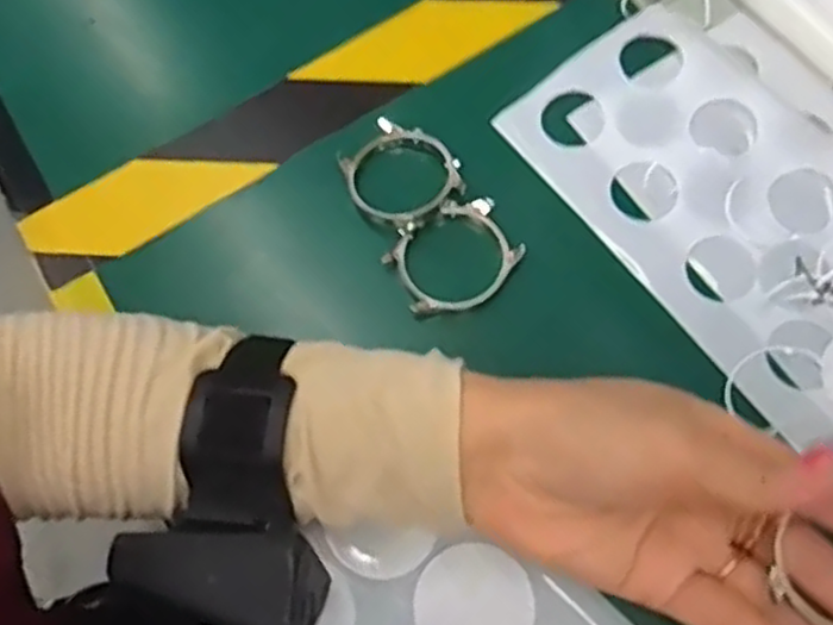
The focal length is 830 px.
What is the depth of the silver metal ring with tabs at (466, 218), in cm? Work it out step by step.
Opposite edges: (415, 314), (522, 243)
Physical span ≈ 5.4 cm
Span in pixels = √((522 - 415)² + (314 - 243)²) = 128 px
Distance = focal length · physical span / span in pixels = 830 · 5.4 / 128 = 35.0 cm
